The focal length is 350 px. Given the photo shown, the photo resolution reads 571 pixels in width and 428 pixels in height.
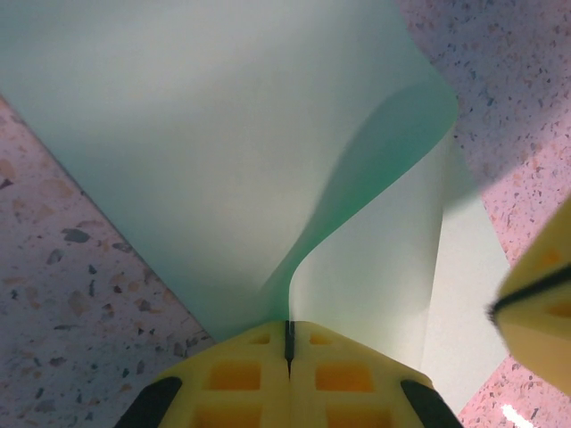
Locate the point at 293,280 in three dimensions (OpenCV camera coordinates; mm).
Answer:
(2, 18, 94)

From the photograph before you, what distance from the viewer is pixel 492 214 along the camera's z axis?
0.403 feet

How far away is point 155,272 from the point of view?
0.265ft

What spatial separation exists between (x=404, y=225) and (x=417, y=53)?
52 millimetres

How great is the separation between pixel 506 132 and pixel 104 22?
0.126m

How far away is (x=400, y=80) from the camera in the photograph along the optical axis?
0.332 feet

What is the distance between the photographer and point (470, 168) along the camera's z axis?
11.6 cm

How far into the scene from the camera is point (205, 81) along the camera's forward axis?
80mm

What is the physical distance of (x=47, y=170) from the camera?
0.231ft

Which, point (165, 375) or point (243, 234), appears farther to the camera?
point (243, 234)

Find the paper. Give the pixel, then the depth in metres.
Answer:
(224, 134), 0.083 metres

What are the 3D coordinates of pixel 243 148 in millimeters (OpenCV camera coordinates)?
(-10, -16, 85)

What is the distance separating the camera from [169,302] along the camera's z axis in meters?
0.083

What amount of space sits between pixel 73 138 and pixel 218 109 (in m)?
0.031

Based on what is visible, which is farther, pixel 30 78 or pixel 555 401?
pixel 555 401

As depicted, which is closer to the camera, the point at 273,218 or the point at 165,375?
the point at 165,375

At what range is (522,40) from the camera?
0.119m

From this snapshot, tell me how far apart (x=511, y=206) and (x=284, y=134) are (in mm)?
93
